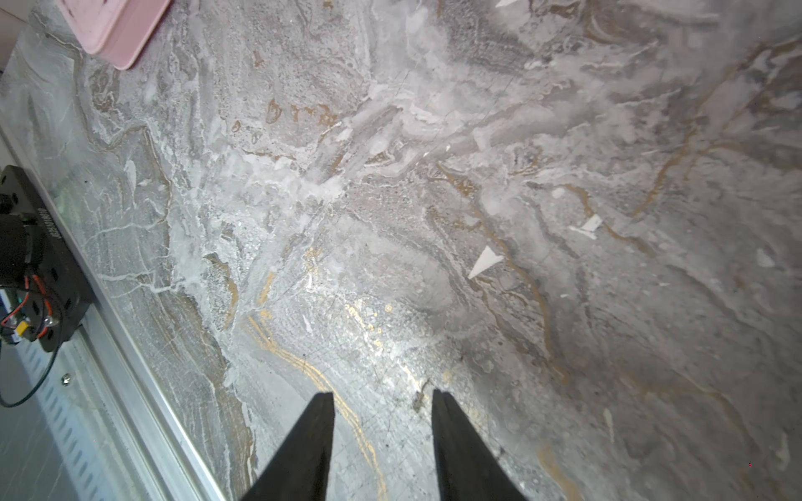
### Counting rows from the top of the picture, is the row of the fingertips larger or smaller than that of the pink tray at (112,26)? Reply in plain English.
The row number is larger for the fingertips.

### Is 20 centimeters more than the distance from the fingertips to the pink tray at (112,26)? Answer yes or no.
no

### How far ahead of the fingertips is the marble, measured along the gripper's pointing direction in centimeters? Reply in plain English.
12.6 centimeters or so.

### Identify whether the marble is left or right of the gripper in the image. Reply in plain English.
Left!

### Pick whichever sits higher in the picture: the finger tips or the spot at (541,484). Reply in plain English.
In the picture, the finger tips appear higher than the spot at (541,484).

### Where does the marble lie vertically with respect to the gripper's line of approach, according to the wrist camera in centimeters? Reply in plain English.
4.1 centimeters up in the tool frame.

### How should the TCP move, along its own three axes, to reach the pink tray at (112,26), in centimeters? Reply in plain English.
It's 22.4 centimeters left, 13.6 centimeters up and 21.4 centimeters forward.

